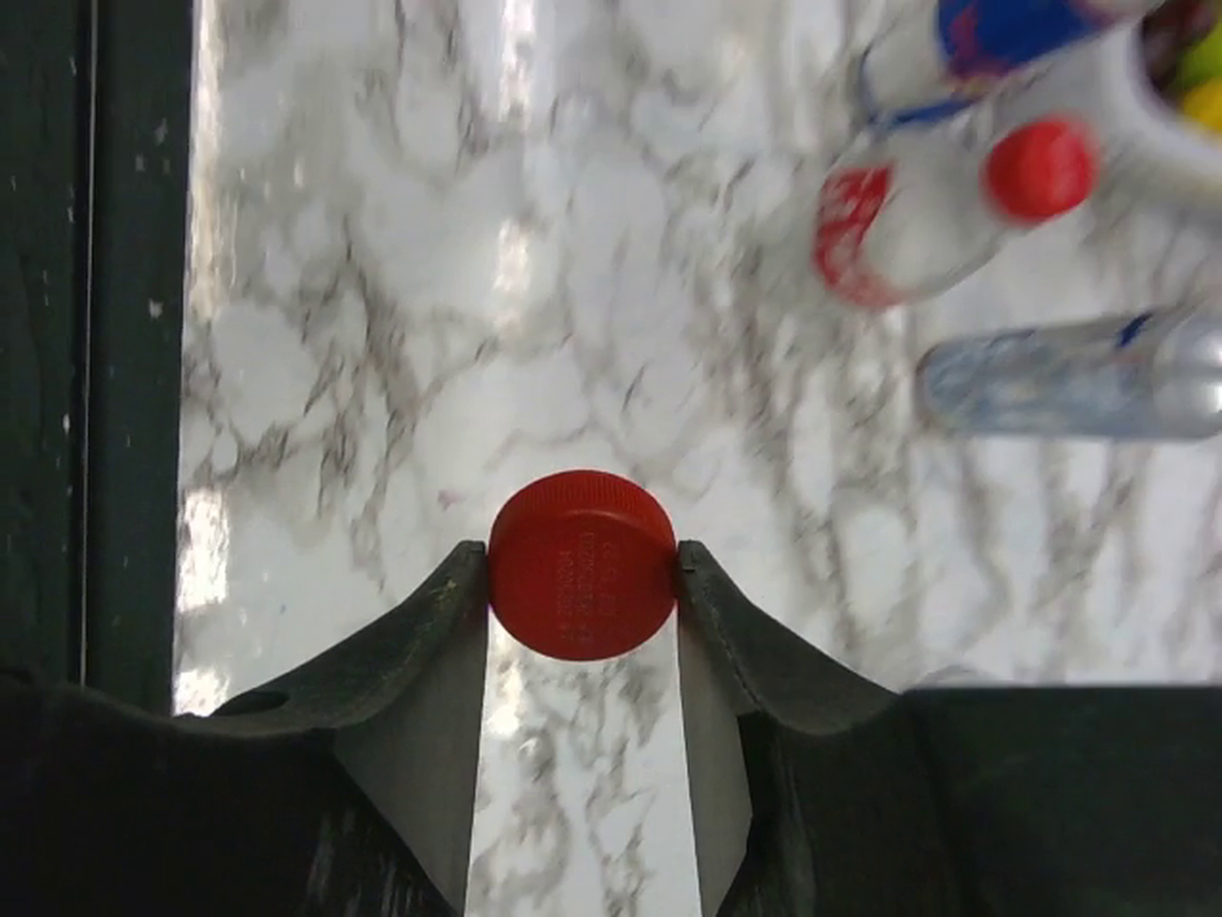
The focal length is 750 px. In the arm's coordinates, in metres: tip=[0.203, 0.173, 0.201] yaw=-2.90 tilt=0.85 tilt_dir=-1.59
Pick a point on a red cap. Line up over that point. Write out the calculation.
Red cap: pixel (583, 549)
Going straight down, the gripper lands at: (585, 561)
Offset right in the picture ~ -0.002 m
Offset up in the picture ~ 0.004 m
Picture right, in the arm's axes = (cos(yaw), sin(yaw)) = (cos(-2.90), sin(-2.90)) = (-0.971, -0.239)
Picture up, in the arm's axes = (-sin(yaw), cos(yaw)) = (0.239, -0.971)
Move = offset right * picture right + offset up * picture up = -0.002 * (-0.971, -0.239) + 0.004 * (0.239, -0.971) = (0.003, -0.003) m
Goal = tip + move = (0.203, 0.173) + (0.003, -0.003) = (0.206, 0.170) m
Distance to move = sqrt(0.003**2 + (-0.003)**2) = 0.004 m
Lined up to begin with (within 0.02 m)? 0.004 < 0.02, so yes
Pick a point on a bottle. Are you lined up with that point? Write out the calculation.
Bottle: pixel (1138, 377)
Going straight down, the gripper lands at: (585, 561)
Offset right in the picture ~ 0.231 m
Offset up in the picture ~ 0.041 m
Picture right, in the arm's axes = (cos(yaw), sin(yaw)) = (cos(-2.90), sin(-2.90)) = (-0.971, -0.239)
Picture up, in the arm's axes = (-sin(yaw), cos(yaw)) = (0.239, -0.971)
Move = offset right * picture right + offset up * picture up = 0.231 * (-0.971, -0.239) + 0.041 * (0.239, -0.971) = (-0.215, -0.095) m
Goal = tip + move = (0.203, 0.173) + (-0.215, -0.095) = (-0.012, 0.078) m
Distance to move = sqrt((-0.215)**2 + (-0.095)**2) = 0.235 m
Lined up (within 0.02 m)? 0.235 >= 0.02, so no
